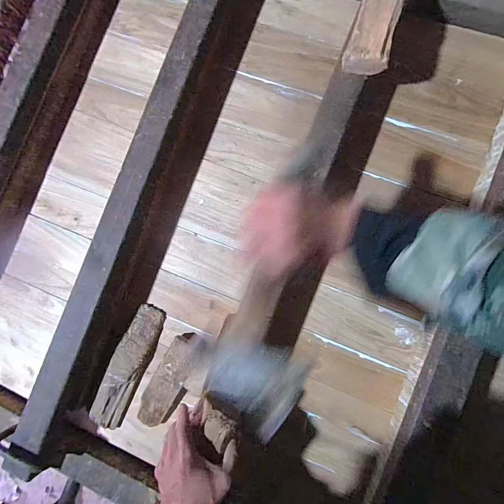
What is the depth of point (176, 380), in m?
0.60
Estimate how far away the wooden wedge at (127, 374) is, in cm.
61.7
